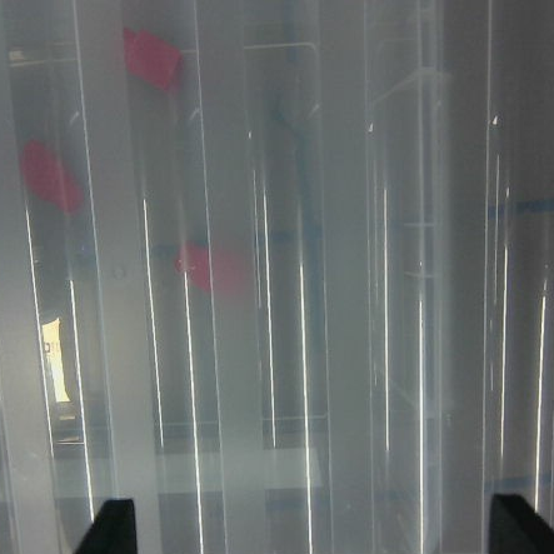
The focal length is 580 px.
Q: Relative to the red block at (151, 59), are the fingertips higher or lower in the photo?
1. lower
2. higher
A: 1
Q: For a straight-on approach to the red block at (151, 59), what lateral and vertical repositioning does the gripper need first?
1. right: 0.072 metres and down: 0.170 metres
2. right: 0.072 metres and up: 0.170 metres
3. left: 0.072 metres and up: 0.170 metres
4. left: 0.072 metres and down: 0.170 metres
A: 3
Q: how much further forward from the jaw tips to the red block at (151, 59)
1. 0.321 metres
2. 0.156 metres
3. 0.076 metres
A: 2
